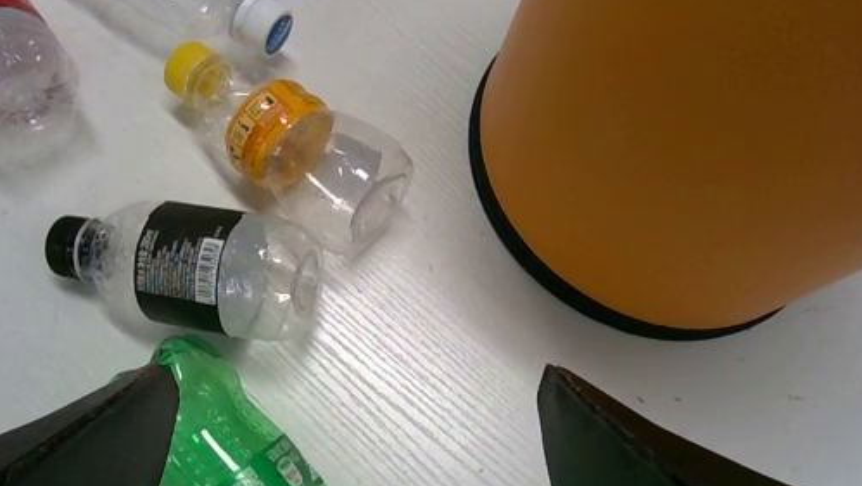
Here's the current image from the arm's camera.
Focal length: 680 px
If each half of the frame held a separate inventory, which half's inventory, left or right, would be missing the black-labelled bottle at [199, 267]?
Answer: right
If the black-labelled bottle at [199, 267] were pushed farther away from the gripper in the camera view, which side of the gripper would it end up on, left or right?
Answer: left
